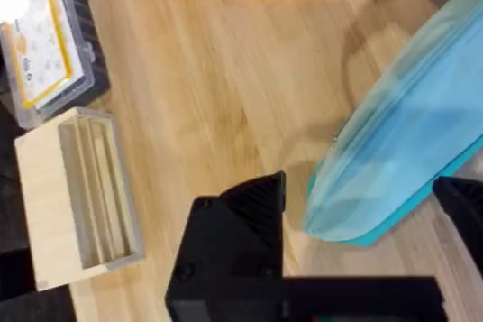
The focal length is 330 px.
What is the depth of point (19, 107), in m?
0.427
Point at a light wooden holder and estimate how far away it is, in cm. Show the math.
Pixel: (81, 219)
Endpoints: (57, 116), (91, 276)
Size in pixels = sqrt((91 - 57)^2 + (276 - 116)^2) = 164 px
True size ≈ 18.5 cm
Depth = focal length * true size / size in pixels = 330 * 18.5 / 164 = 37.2 cm
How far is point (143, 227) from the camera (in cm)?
38.5
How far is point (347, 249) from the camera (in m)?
0.297
